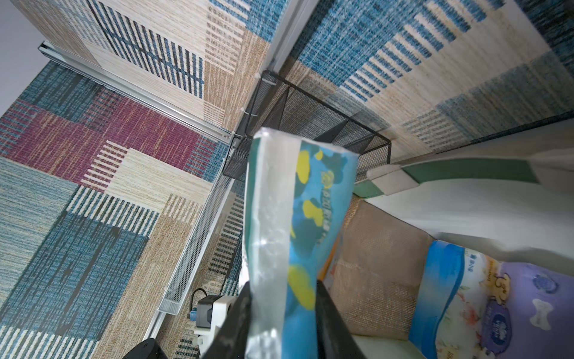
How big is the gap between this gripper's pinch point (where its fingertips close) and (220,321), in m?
0.230

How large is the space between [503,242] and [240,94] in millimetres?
506

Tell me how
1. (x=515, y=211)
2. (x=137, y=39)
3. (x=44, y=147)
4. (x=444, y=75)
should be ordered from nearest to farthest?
(x=515, y=211), (x=444, y=75), (x=137, y=39), (x=44, y=147)

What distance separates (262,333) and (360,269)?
24.0cm

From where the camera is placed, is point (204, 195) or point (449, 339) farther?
point (204, 195)

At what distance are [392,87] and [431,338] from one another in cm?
34.2

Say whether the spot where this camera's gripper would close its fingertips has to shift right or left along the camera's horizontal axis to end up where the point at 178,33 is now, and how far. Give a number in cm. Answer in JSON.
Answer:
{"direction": "left", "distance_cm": 20.0}

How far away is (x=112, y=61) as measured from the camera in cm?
53.1

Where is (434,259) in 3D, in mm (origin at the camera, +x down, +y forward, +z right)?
(103, 273, 205)

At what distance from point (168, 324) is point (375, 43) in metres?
0.808

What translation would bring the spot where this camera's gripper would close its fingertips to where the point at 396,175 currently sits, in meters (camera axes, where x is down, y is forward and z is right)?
(-0.053, 0.119, 0.119)

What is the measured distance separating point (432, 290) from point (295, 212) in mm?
288

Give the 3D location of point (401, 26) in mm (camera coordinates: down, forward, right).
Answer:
(-185, 265, 155)

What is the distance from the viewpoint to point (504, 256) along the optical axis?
0.221m

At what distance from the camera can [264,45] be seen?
34.8cm

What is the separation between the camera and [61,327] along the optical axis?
501mm

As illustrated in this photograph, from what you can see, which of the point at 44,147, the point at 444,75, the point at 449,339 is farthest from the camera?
the point at 44,147

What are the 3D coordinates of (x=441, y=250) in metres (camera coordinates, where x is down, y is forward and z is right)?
(0.090, 0.268, 0.211)

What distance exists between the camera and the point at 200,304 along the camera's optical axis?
0.283 m

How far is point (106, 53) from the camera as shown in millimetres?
506

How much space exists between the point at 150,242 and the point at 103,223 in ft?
0.422

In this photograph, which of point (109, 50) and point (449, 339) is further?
point (109, 50)

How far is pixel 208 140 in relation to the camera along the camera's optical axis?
28.12 inches

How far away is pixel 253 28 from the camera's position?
0.326 meters

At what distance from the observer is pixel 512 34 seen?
0.235 m

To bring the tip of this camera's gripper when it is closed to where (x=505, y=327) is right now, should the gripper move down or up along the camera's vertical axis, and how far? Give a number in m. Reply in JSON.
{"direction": "down", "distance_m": 0.084}
